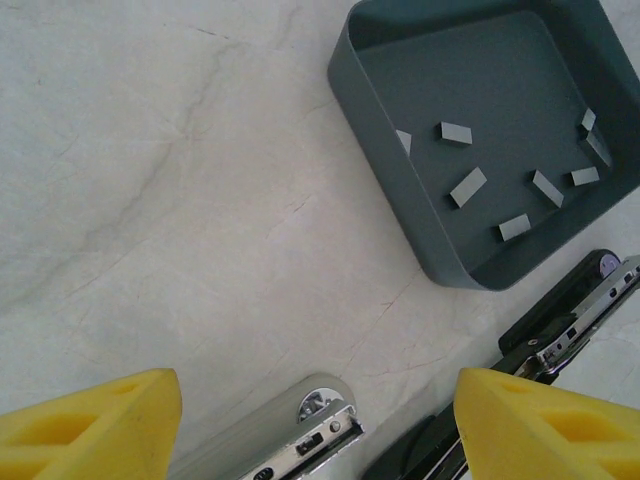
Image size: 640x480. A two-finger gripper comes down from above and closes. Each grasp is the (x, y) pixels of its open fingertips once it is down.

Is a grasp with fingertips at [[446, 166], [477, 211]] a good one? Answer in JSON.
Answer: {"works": true}

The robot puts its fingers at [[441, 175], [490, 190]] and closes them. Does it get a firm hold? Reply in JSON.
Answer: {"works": false, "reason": "slips"}

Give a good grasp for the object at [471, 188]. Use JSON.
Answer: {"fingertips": [[446, 170], [476, 208]]}

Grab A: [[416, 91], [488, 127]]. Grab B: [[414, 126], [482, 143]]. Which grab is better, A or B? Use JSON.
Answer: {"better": "B", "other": "misses"}

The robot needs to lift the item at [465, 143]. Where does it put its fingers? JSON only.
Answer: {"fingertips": [[449, 116], [451, 160]]}

